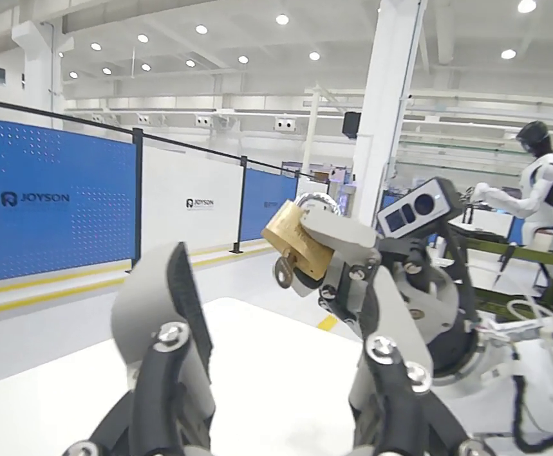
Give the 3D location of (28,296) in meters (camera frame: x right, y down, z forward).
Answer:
(-1.526, 0.409, 1.844)

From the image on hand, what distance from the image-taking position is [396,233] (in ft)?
0.920

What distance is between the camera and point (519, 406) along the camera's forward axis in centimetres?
20.3

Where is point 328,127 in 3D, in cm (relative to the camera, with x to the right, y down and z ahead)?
(106.6, -204.2, 655.0)

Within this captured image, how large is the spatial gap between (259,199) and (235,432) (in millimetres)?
3843

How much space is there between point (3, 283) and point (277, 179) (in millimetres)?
3229

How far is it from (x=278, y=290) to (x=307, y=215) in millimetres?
2627

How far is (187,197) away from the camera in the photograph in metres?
3.066

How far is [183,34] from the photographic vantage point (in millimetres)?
6576

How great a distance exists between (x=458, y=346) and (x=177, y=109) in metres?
7.678

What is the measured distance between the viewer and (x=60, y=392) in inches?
15.14

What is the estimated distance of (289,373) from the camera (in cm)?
49.4

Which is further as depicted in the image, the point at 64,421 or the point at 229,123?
the point at 229,123

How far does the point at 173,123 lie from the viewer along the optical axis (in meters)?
7.186

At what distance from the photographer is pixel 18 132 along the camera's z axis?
1.812 metres

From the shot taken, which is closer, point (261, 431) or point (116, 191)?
point (261, 431)

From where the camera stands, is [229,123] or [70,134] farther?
[229,123]

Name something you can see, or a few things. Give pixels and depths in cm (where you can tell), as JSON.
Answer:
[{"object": "steel shackle", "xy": [316, 197]}, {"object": "brass padlock", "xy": [296, 241], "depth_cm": 18.7}, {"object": "small silver key", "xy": [286, 274]}]
